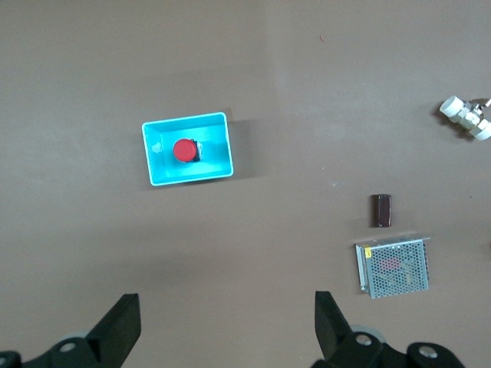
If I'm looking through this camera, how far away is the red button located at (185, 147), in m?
0.495 metres

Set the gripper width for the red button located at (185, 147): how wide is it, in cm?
3.8 centimetres

